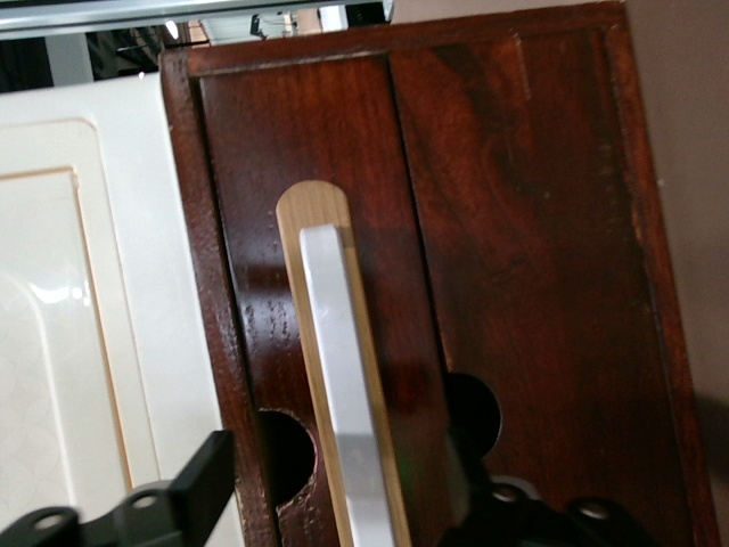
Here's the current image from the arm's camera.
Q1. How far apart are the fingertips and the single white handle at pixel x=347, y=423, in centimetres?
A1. ~1.2cm

